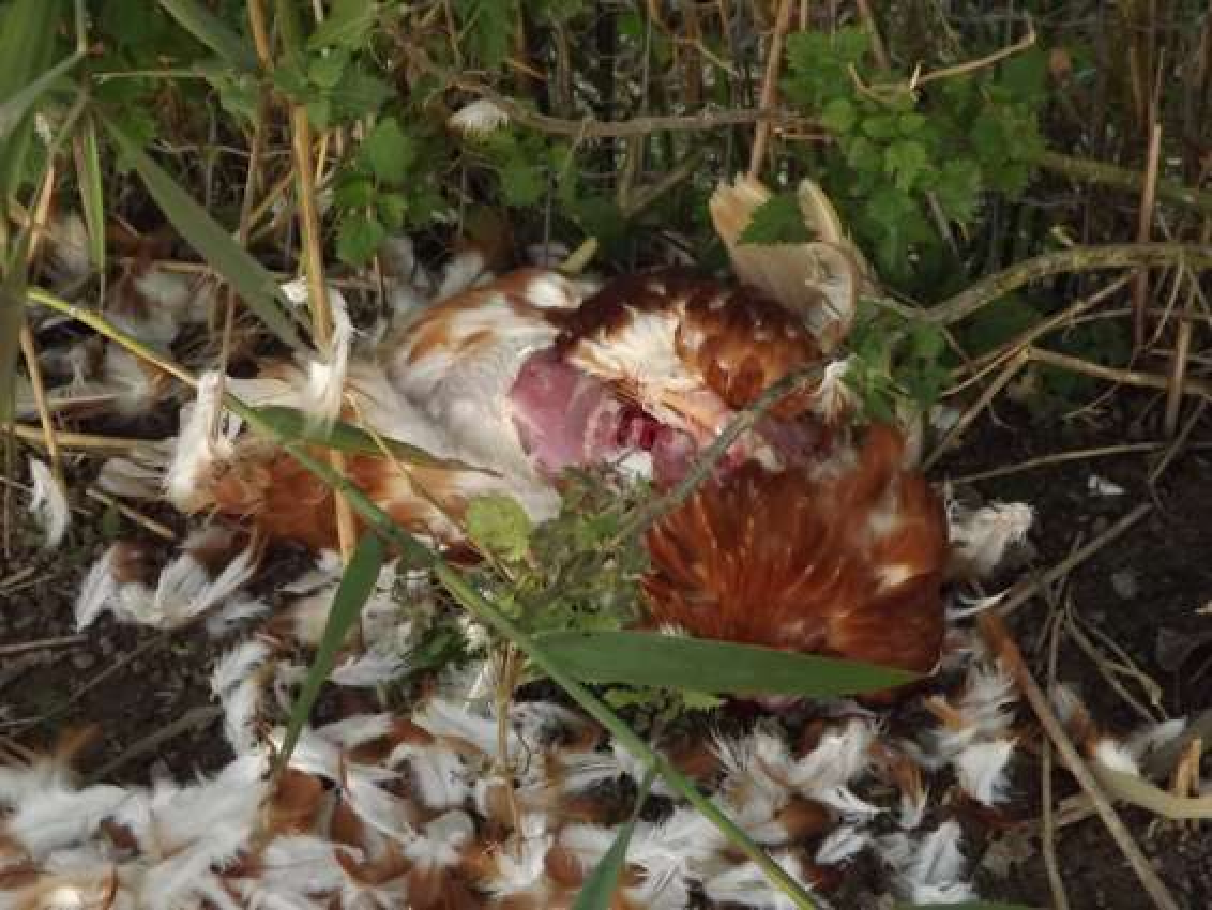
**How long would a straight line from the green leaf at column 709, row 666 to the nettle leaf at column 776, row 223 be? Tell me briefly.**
Just about 0.35 m.

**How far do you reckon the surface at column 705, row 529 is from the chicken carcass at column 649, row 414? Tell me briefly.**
Estimated: 0.08 m.

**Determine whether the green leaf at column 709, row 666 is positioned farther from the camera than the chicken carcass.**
no

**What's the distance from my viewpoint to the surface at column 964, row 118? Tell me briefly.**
It's 1.38 m away.

